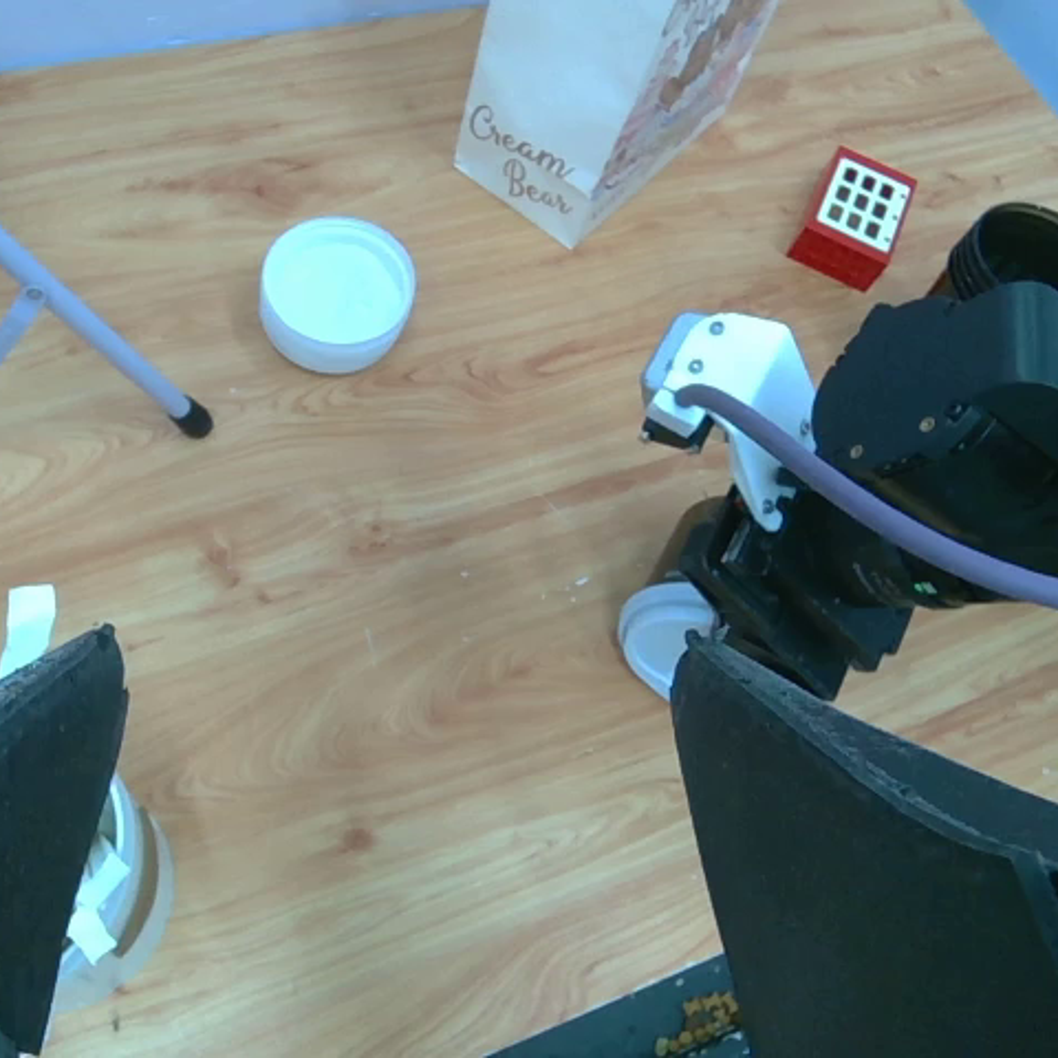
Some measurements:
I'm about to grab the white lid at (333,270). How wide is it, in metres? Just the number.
0.091
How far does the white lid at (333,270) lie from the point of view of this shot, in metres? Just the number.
0.584
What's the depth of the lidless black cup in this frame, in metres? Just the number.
0.592
